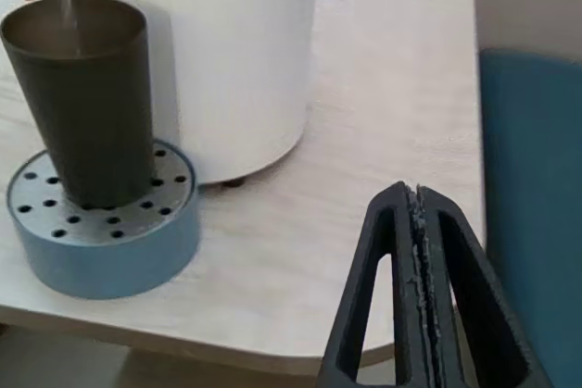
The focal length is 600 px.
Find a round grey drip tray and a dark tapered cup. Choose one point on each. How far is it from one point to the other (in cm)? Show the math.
Round grey drip tray: at (103, 234), depth ≈ 37.0 cm
Dark tapered cup: at (82, 99), depth ≈ 32.9 cm
Difference in the image plane ≈ 7.5 cm
Depth difference = 37.0 − 32.9 = 4.1 cm
Distance = √(difference in the image plane² + depth difference²) = √(7.5² + 4.1²) = 8.5 cm
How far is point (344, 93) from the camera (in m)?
0.621
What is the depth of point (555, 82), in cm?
134.3
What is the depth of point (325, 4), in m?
0.784
